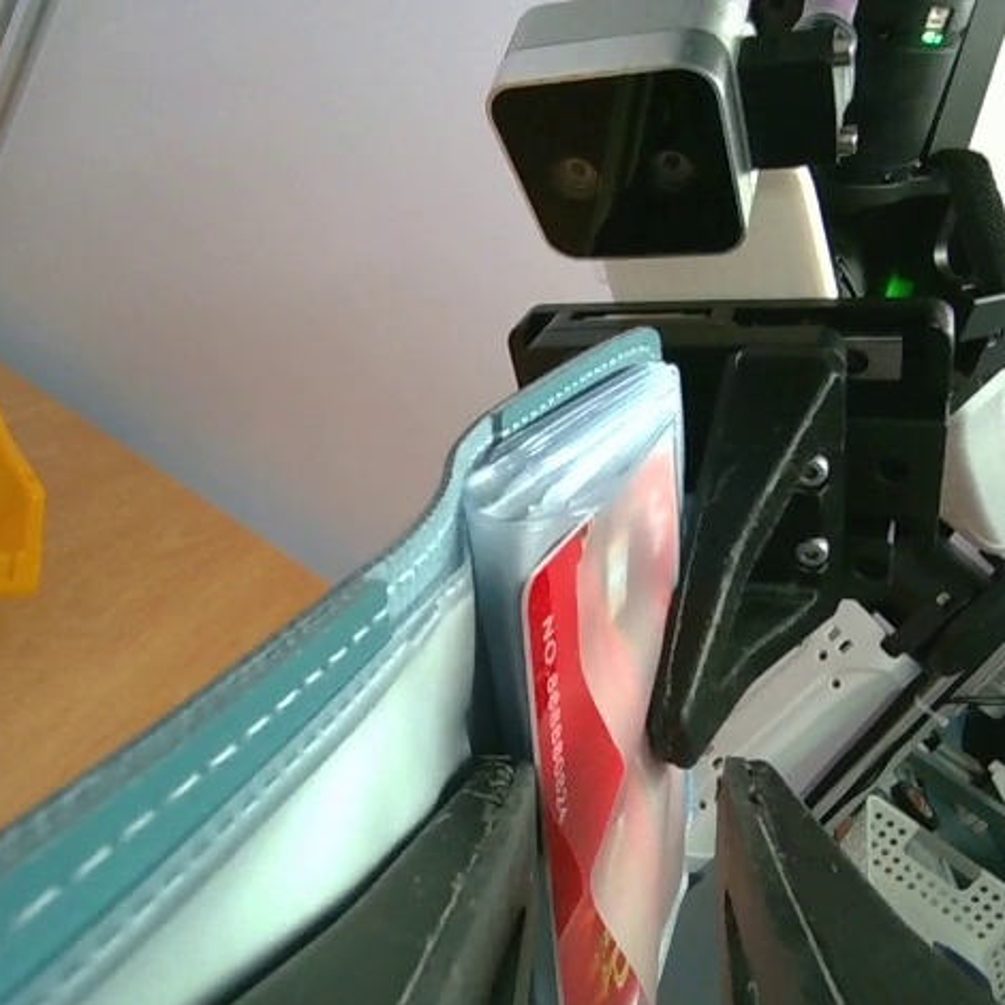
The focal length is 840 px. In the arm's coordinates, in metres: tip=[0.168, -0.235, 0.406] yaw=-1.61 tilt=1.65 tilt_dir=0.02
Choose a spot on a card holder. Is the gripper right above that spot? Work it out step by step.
Card holder: at (169, 871)
Spot straight below the gripper: below the image
Gap right in the image ≈ -0.038 m
Gap up in the image ≈ -0.038 m, ignoring height (the point only appears above the landing spot because of the viewpoint)
Image right, in the arm's axes = (cos(yaw), sin(yaw)) = (cos(-1.61), sin(-1.61)) = (-0.039, -0.999)
Image up, in the arm's axes = (-sin(yaw), cos(yaw)) = (0.999, -0.039)
Move = gap right × image right + gap up × image up = -0.038 × (-0.039, -0.999) + (-0.038) × (0.999, -0.039) = (-0.036, 0.039) m
Goal = tip + move = (0.168, -0.235) + (-0.036, 0.039) = (0.132, -0.196) m
Distance to move = √((-0.036)² + 0.039²) = 0.053 m
Lined up (within 0.02 m)? 0.053 ≥ 0.02, so no
